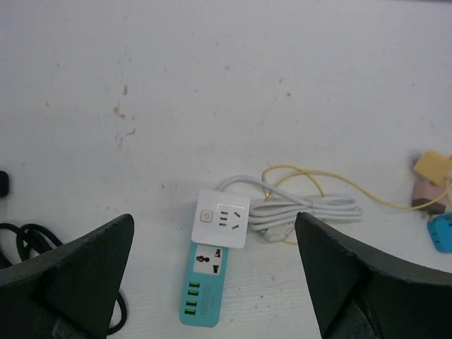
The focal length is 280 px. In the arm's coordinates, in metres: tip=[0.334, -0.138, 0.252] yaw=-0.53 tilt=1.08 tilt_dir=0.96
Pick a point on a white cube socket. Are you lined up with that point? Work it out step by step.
White cube socket: pixel (220, 225)
Going straight down, the gripper lands at: (199, 226)
Error right in the image ~ 0.021 m
Error up in the image ~ 0.001 m
Image right, in the arm's axes = (cos(yaw), sin(yaw)) = (cos(-0.53), sin(-0.53)) = (0.863, -0.506)
Image up, in the arm's axes = (-sin(yaw), cos(yaw)) = (0.506, 0.863)
Move = error right * image right + error up * image up = 0.021 * (0.863, -0.506) + 0.001 * (0.506, 0.863) = (0.019, -0.010) m
Goal = tip + move = (0.334, -0.138) + (0.019, -0.010) = (0.353, -0.148) m
Length of the move = sqrt(0.019**2 + (-0.010)**2) = 0.021 m
Lined up (within 0.02 m)? 0.021 >= 0.02, so no
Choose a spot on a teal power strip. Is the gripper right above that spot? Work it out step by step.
Teal power strip: pixel (206, 265)
Going straight down, the gripper lands at: (199, 226)
Error right in the image ~ 0.013 m
Error up in the image ~ -0.046 m
Image right, in the arm's axes = (cos(yaw), sin(yaw)) = (cos(-0.53), sin(-0.53)) = (0.863, -0.506)
Image up, in the arm's axes = (-sin(yaw), cos(yaw)) = (0.506, 0.863)
Move = error right * image right + error up * image up = 0.013 * (0.863, -0.506) + (-0.046) * (0.506, 0.863) = (-0.012, -0.046) m
Goal = tip + move = (0.334, -0.138) + (-0.012, -0.046) = (0.322, -0.184) m
Length of the move = sqrt((-0.012)**2 + (-0.046)**2) = 0.048 m
Lined up (within 0.02 m)? 0.048 >= 0.02, so no
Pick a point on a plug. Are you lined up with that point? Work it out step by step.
Plug: pixel (433, 166)
Going straight down, the gripper lands at: (199, 226)
Error right in the image ~ 0.366 m
Error up in the image ~ 0.097 m
Image right, in the arm's axes = (cos(yaw), sin(yaw)) = (cos(-0.53), sin(-0.53)) = (0.863, -0.506)
Image up, in the arm's axes = (-sin(yaw), cos(yaw)) = (0.506, 0.863)
Move = error right * image right + error up * image up = 0.366 * (0.863, -0.506) + 0.097 * (0.506, 0.863) = (0.365, -0.101) m
Goal = tip + move = (0.334, -0.138) + (0.365, -0.101) = (0.699, -0.239) m
Length of the move = sqrt(0.365**2 + (-0.101)**2) = 0.379 m
Lined up (within 0.02 m)? 0.379 >= 0.02, so no
